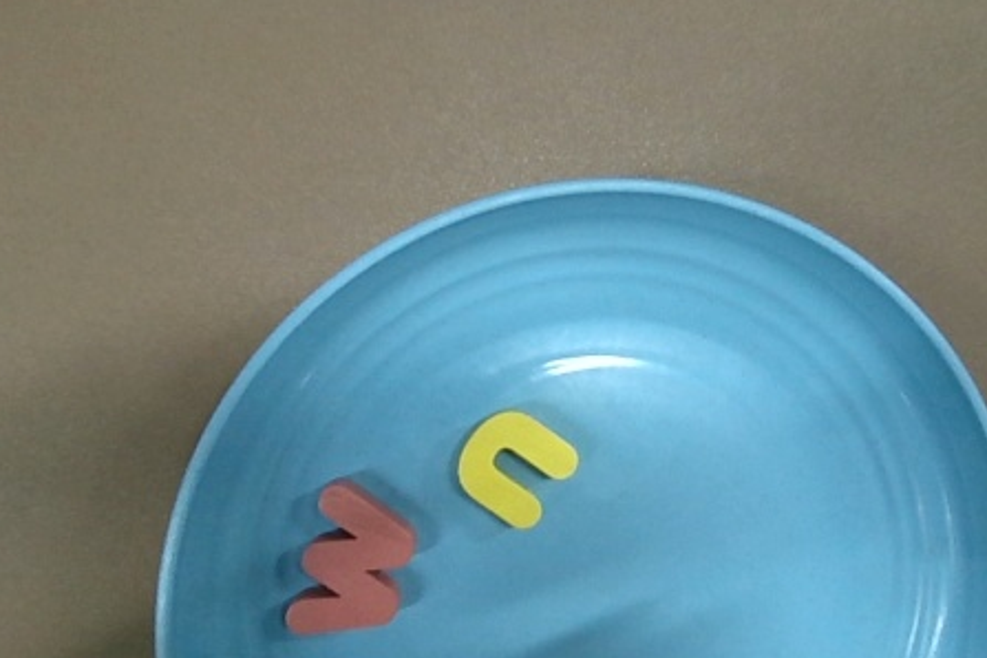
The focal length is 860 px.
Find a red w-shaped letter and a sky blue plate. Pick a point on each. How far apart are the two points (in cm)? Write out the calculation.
Red w-shaped letter: at (349, 561), depth ≈ 19.4 cm
Sky blue plate: at (787, 444), depth ≈ 21.2 cm
Difference across the image ≈ 10.7 cm
Depth difference = 21.2 - 19.4 = 1.8 cm
Distance = sqrt(difference across the image^2 + depth difference^2) = sqrt(10.7^2 + 1.8^2) = 10.9 cm
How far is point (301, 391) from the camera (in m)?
0.185
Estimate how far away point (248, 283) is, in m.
0.197
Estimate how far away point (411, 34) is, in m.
0.198
